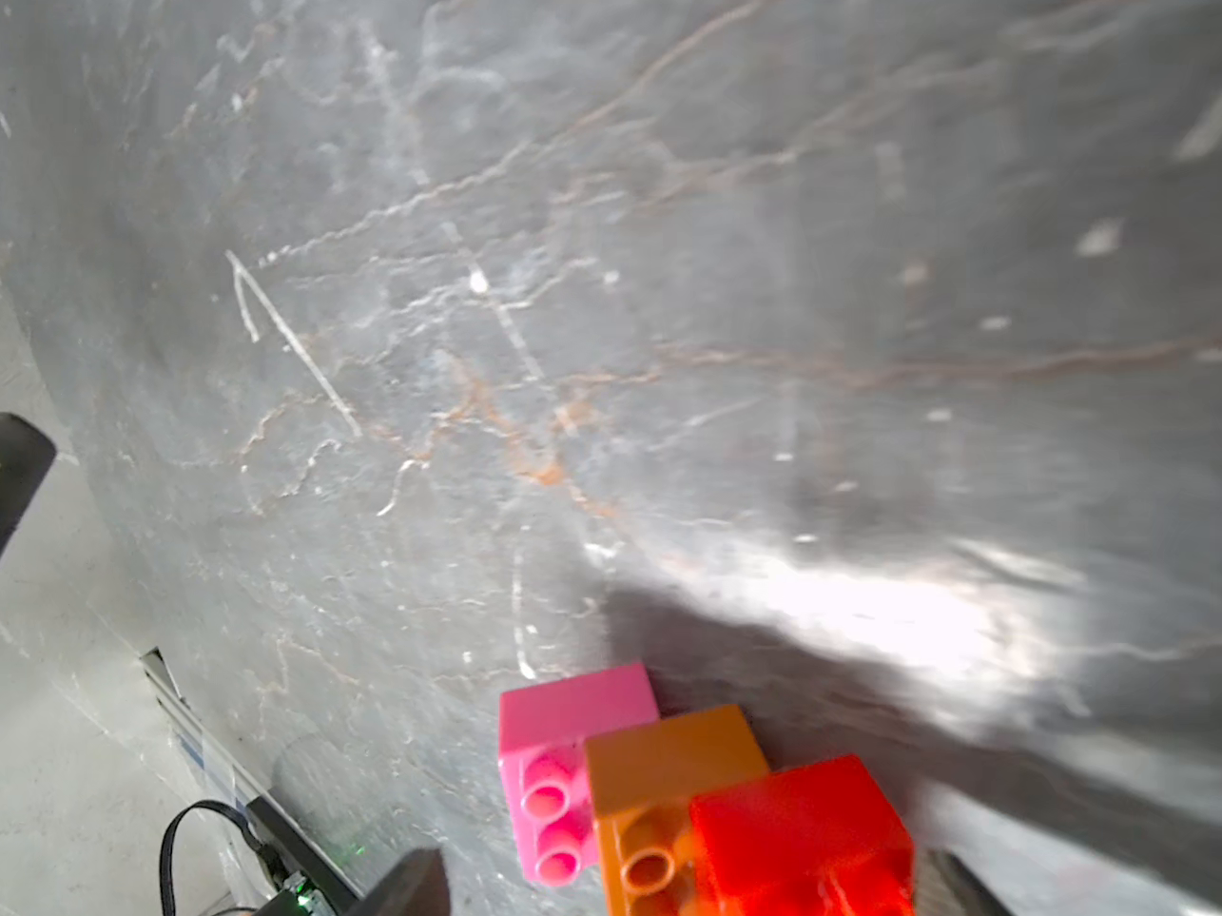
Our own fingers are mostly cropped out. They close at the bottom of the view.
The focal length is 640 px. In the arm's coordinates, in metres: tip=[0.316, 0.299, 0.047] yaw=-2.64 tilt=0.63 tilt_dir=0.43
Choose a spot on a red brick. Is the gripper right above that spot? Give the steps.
Red brick: at (799, 832)
Going straight down, the gripper lands at: (723, 841)
Gap right in the image ≈ 0.009 m
Gap up in the image ≈ 0.002 m
Image right, in the arm's axes = (cos(yaw), sin(yaw)) = (cos(-2.64), sin(-2.64)) = (-0.877, -0.481)
Image up, in the arm's axes = (-sin(yaw), cos(yaw)) = (0.481, -0.877)
Move = gap right * image right + gap up * image up = 0.009 * (-0.877, -0.481) + 0.002 * (0.481, -0.877) = (-0.007, -0.006) m
Target = tip + move = (0.316, 0.299) + (-0.007, -0.006) = (0.309, 0.293) m
Length of the move = sqrt((-0.007)^2 + (-0.006)^2) = 0.009 m
Lined up (within 0.02 m)? 0.009 < 0.02, so yes
